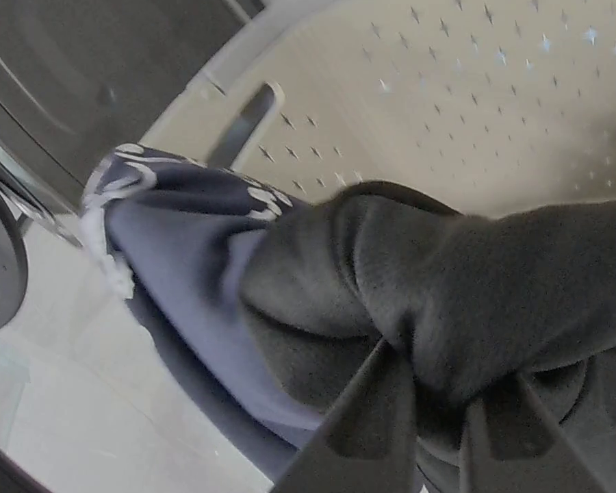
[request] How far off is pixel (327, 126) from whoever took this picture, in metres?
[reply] 0.327 m
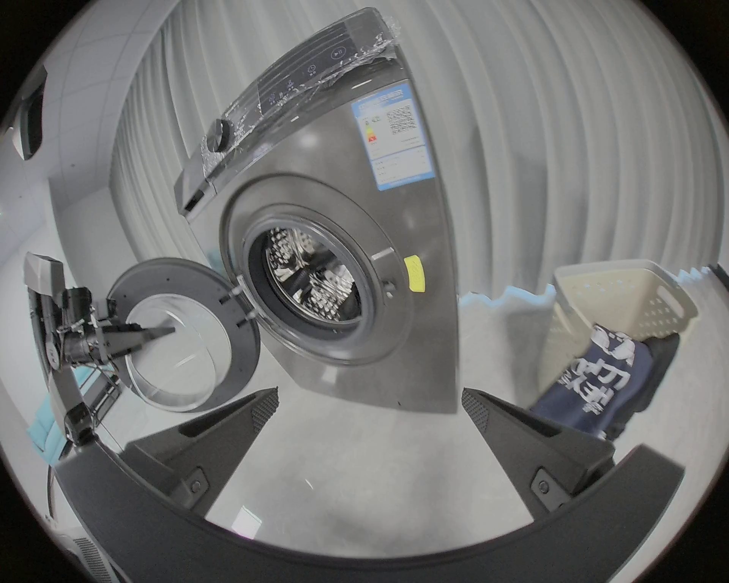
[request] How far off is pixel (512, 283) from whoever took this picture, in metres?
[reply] 0.808 m
